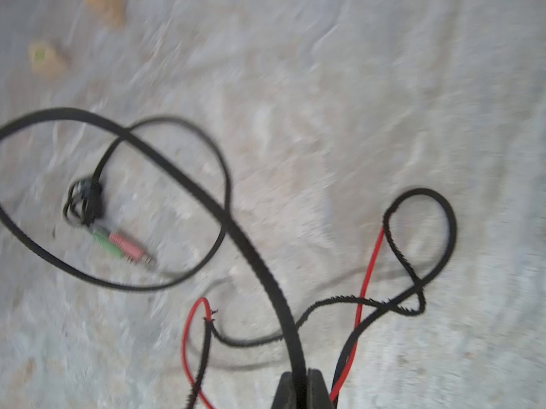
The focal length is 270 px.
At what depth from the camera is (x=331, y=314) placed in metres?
0.190

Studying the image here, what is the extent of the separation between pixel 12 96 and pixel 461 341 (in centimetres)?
49.1

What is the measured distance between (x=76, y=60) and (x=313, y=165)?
0.924ft

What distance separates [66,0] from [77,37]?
52mm

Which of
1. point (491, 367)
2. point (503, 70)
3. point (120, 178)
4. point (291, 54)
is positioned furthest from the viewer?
point (120, 178)

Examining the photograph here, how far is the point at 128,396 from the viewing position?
0.734 ft

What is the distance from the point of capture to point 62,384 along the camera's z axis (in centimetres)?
24.5

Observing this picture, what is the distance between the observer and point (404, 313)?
17.5 cm

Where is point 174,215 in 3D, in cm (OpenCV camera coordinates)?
(-8.6, 1.1, 24.9)

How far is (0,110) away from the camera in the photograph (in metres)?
0.343

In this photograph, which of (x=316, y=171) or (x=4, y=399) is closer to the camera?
(x=316, y=171)

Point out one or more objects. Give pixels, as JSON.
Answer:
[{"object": "red wire", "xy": [373, 258]}]

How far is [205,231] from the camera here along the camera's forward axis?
236mm

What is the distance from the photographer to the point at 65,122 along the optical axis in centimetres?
31.1

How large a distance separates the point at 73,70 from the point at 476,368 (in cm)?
44.6

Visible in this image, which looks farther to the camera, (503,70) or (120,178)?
(120,178)

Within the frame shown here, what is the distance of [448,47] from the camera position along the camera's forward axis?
0.209m

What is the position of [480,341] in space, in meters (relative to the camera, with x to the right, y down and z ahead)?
(0.140, 0.087, 0.158)
